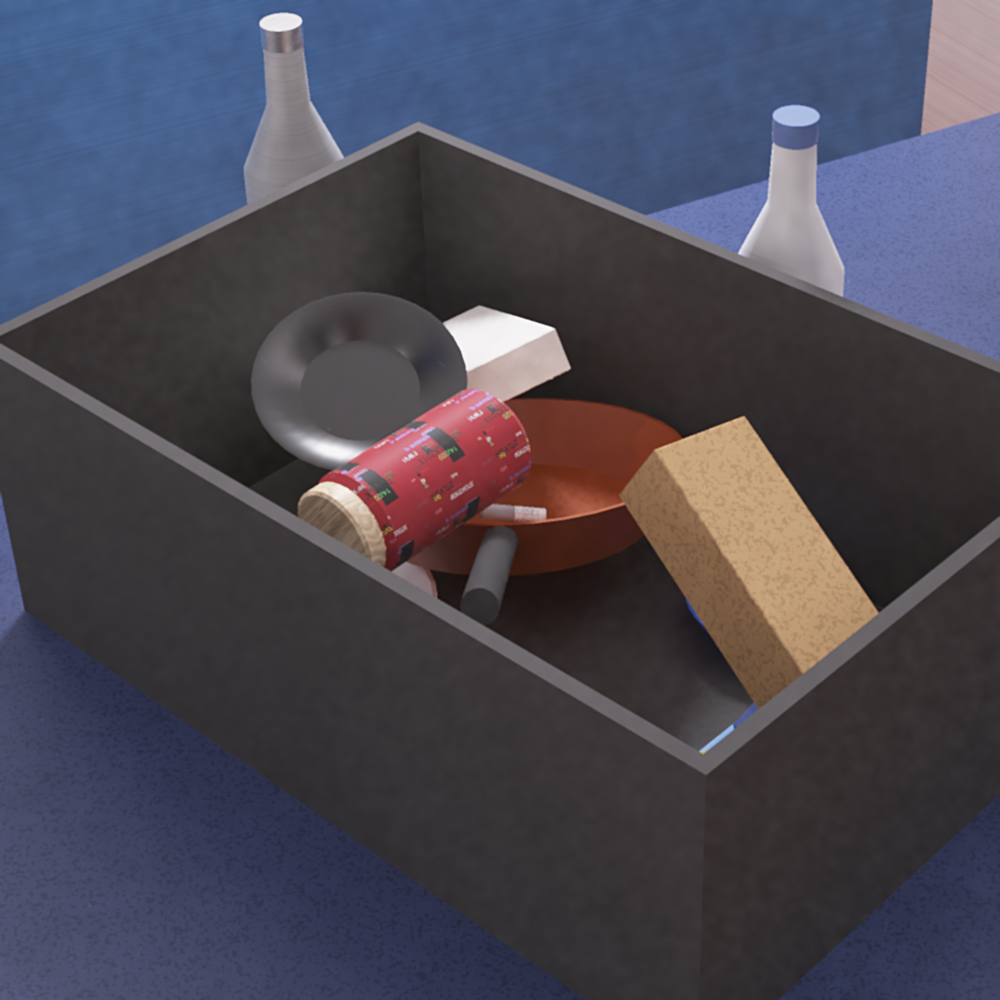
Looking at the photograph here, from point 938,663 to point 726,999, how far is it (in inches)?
8.46

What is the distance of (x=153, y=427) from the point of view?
1.531 m

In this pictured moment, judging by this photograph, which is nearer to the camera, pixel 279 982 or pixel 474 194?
pixel 279 982

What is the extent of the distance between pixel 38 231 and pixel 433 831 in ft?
2.793

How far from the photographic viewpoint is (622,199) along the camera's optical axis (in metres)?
2.196

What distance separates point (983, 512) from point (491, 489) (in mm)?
312

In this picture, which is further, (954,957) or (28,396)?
(28,396)

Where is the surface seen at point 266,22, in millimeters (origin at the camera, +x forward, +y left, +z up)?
(1579, 167, 342)

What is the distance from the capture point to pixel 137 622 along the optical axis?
1.408m

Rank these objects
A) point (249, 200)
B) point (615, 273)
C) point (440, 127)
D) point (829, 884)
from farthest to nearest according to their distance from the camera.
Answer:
point (440, 127) > point (249, 200) > point (615, 273) > point (829, 884)

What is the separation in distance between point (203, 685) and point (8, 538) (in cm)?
28.3

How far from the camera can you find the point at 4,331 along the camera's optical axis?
1.402 meters

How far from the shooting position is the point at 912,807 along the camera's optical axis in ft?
4.119

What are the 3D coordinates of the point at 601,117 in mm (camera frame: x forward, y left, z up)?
(2131, -98, 370)

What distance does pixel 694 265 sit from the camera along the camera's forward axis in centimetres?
147.1

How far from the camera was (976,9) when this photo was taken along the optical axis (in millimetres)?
3093

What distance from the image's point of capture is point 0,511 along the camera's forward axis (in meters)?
1.619
